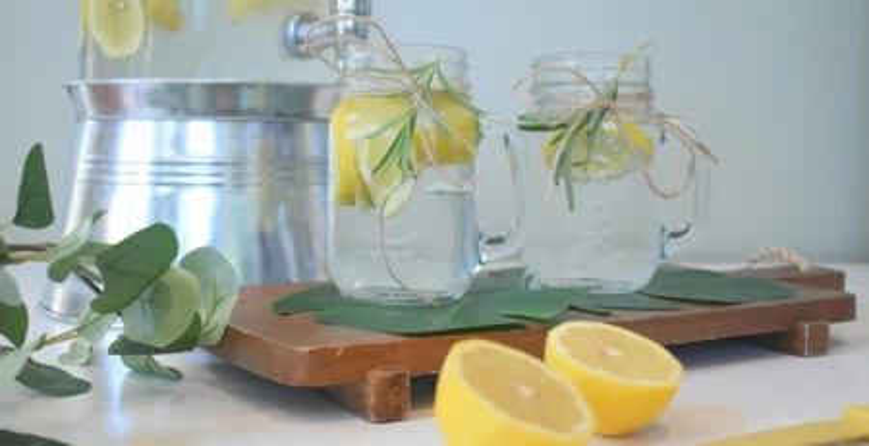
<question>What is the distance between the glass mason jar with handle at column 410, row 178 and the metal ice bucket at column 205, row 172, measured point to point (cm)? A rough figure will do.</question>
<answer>Around 17 centimetres, point to point.</answer>
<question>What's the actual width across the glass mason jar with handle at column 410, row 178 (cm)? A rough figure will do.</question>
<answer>About 10 centimetres.</answer>
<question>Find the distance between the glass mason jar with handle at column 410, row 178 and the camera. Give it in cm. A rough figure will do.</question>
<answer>It's about 90 centimetres away.</answer>
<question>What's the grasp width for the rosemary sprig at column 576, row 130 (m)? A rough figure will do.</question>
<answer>Looks like 0.04 metres.</answer>
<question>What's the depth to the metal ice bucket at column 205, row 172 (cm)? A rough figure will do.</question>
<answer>I'd say 102 centimetres.</answer>
